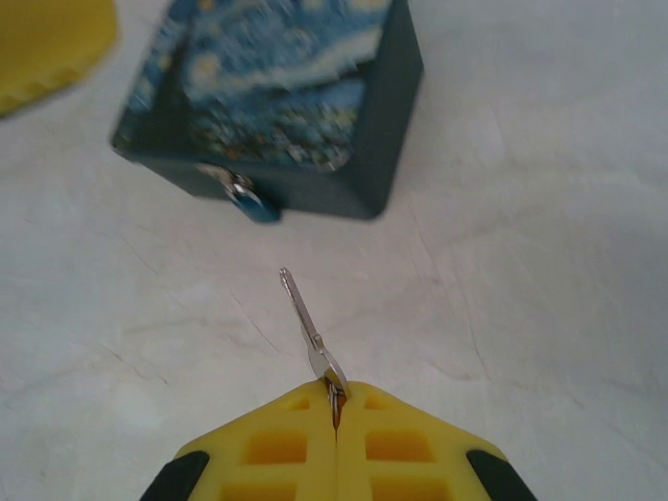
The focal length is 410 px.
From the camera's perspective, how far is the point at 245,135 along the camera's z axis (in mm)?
221

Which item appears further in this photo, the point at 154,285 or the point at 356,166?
the point at 154,285

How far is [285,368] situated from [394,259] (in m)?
0.094

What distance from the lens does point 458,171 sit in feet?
0.815

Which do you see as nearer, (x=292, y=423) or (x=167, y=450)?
(x=292, y=423)

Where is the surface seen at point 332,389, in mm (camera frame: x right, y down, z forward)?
(1, 29, 85)

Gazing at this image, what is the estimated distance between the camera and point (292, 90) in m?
0.217

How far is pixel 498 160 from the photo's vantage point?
24.1 centimetres

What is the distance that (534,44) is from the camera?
25.5 cm

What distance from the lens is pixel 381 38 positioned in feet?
0.673

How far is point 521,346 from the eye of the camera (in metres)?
0.207

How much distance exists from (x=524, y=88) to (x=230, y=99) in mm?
177

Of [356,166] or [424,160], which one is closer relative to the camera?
[356,166]

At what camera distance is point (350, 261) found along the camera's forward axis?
0.844 ft

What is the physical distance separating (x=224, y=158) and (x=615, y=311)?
0.695ft

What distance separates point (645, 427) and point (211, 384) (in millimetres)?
234

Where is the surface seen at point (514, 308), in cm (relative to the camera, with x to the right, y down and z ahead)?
(9.7, 3.0, 21.4)
